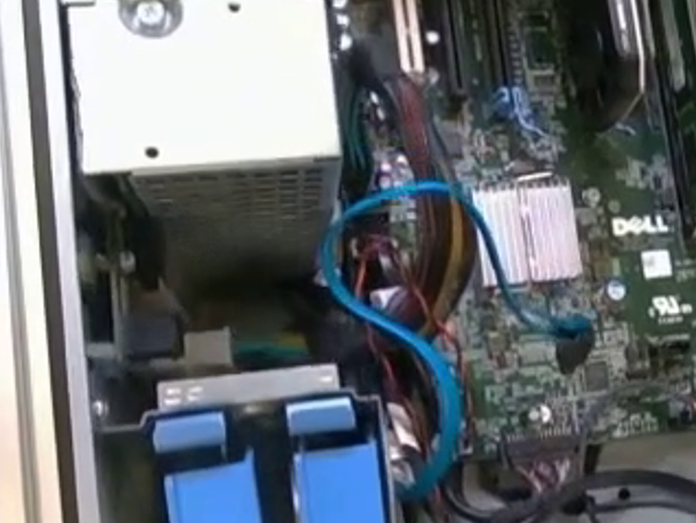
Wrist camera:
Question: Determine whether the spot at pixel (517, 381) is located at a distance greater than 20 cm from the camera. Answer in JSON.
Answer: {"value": true}

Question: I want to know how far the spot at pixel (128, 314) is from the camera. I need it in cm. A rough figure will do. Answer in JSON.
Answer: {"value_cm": 23}

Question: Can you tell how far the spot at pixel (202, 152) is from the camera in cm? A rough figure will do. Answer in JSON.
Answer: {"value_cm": 22}

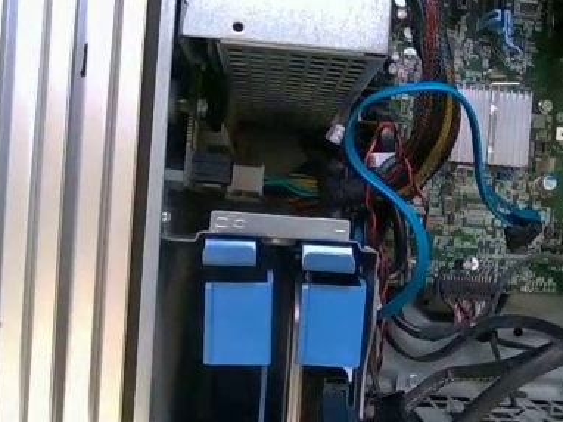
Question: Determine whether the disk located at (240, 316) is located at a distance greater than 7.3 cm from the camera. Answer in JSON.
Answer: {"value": true}

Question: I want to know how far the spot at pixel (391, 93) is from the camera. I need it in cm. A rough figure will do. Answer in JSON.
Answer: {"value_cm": 21}

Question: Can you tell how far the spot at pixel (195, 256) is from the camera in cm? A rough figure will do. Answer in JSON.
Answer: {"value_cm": 19}

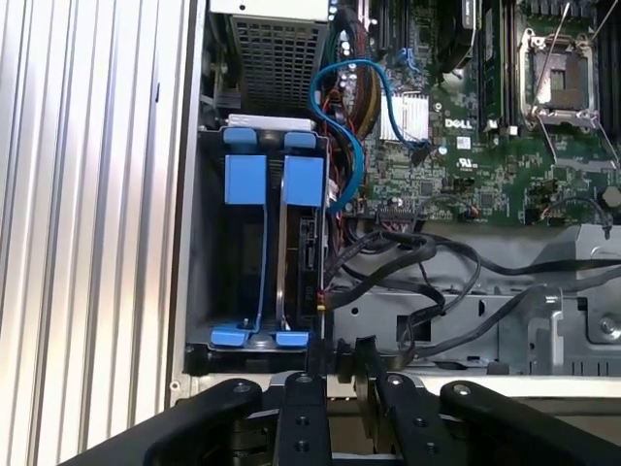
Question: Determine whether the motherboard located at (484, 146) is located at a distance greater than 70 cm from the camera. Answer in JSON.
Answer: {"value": false}

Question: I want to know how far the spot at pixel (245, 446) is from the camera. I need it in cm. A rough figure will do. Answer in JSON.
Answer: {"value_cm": 10}

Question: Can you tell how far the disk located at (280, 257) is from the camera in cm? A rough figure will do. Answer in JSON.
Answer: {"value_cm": 20}

